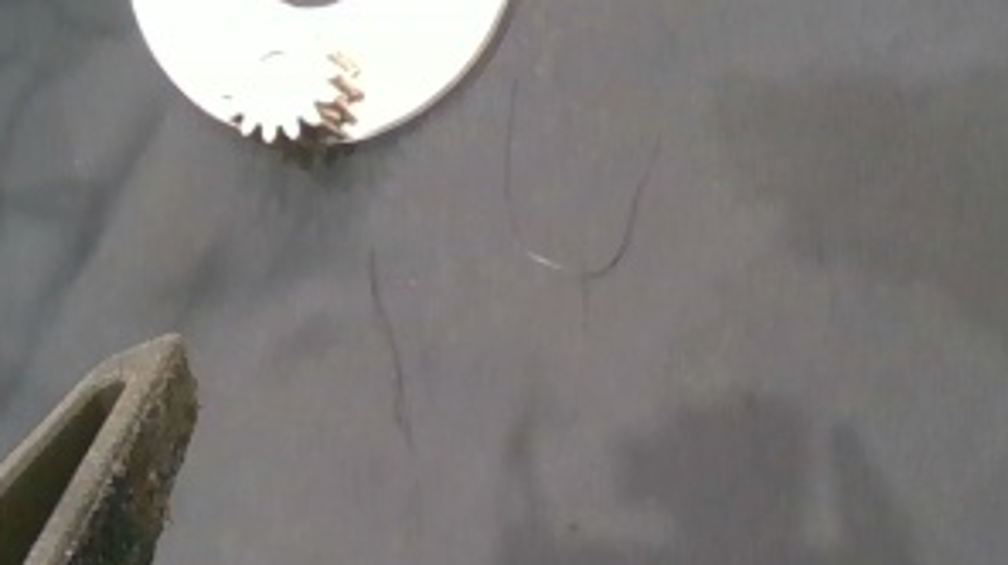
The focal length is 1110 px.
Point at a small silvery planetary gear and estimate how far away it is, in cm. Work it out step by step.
Position in the image: (291, 100)
Edges: (226, 94), (355, 104)
Size in the image = √((355 - 226)² + (104 - 94)²) = 129 px
True size ≈ 4.3 cm
Distance = focal length · true size / size in the image = 1110 · 4.3 / 129 = 37.0 cm
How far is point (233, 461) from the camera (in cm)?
38.6
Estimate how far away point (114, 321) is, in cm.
39.3
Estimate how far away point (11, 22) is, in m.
0.398
